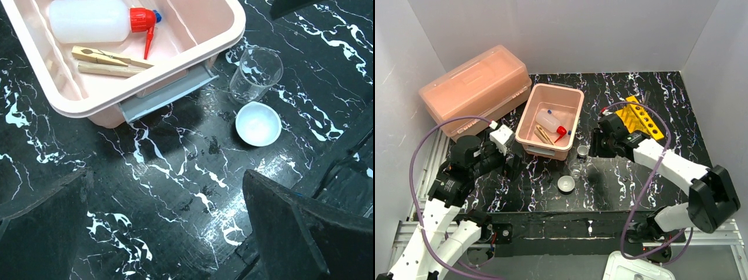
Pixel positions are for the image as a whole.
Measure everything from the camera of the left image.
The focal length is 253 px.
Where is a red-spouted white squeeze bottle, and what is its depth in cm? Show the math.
Location: (85, 20)
Edge pixels: (48, 13), (153, 33)
Size in pixels = sqrt((153 - 48)**2 + (33 - 13)**2) = 107 px
Actual size ~ 15.1 cm
Depth = focal length * actual size / size in pixels = 253 * 15.1 / 107 = 35.7 cm
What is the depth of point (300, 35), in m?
0.419
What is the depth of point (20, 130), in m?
0.368
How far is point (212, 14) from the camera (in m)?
0.282
